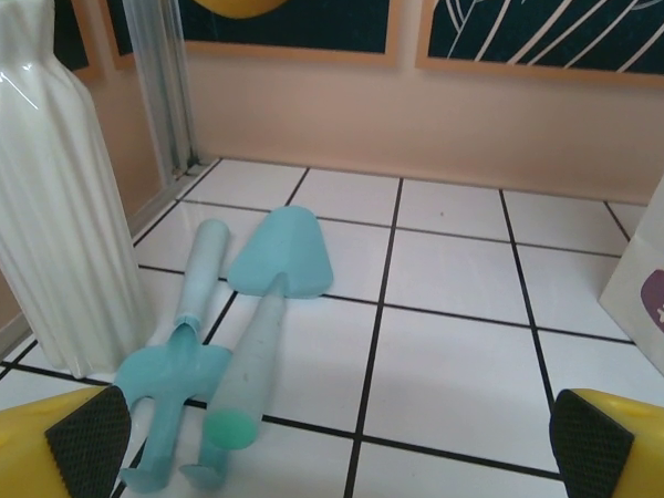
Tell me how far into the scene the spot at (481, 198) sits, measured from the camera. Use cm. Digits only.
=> 42.5
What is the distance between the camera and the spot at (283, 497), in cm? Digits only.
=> 19.2
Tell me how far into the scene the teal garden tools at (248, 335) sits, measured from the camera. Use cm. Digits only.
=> 24.9
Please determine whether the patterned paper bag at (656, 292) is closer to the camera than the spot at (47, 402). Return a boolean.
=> False
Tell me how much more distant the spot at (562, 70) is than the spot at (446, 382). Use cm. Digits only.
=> 16.2
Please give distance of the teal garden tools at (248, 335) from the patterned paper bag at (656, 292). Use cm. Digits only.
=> 24.2
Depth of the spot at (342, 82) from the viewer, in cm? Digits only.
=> 45.3
